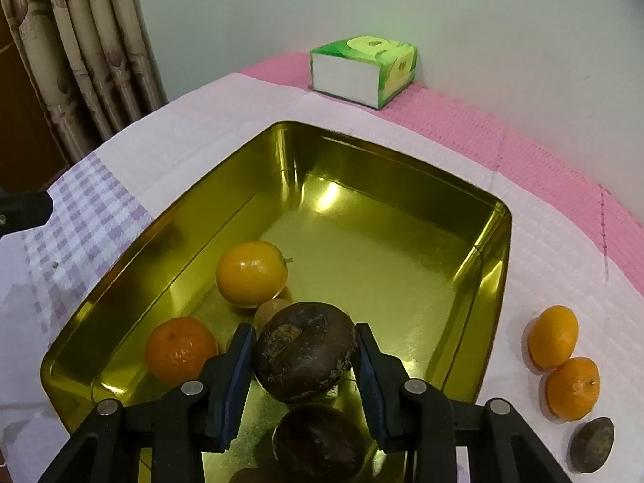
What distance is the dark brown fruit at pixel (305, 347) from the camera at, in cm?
9.2 cm.

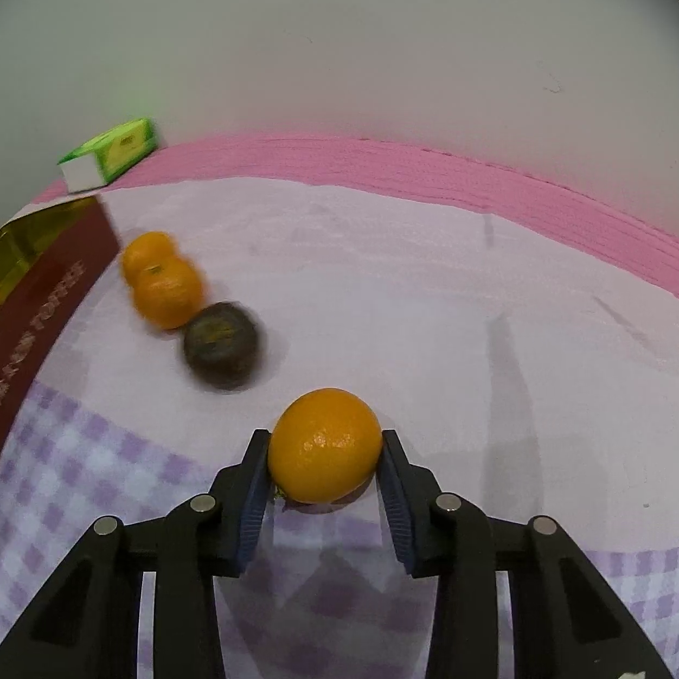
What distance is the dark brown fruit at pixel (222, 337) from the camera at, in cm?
13.4 cm.

